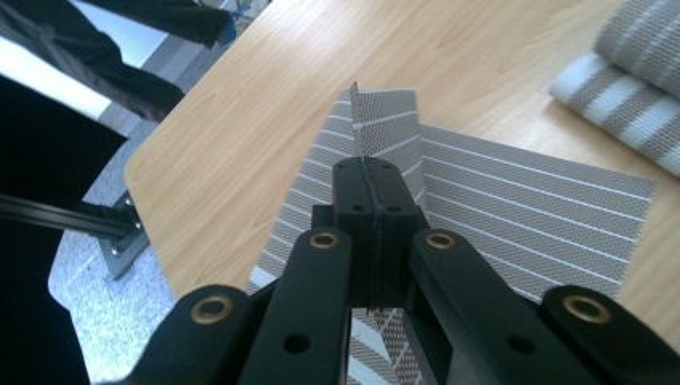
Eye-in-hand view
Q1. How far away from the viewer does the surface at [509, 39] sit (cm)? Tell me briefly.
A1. Maybe 26.2 centimeters.

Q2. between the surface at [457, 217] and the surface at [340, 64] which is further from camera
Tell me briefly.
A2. The surface at [340, 64] is the farther one.

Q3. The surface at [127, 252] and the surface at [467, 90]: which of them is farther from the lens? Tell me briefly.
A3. The farther one is the surface at [127, 252].

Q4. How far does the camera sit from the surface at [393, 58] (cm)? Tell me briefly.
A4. 30.1 centimeters or so.

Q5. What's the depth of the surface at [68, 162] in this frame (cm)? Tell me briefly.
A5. Approximately 111.4 centimeters.

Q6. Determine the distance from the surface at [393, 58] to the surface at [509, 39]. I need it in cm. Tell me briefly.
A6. roughly 9.0 centimeters

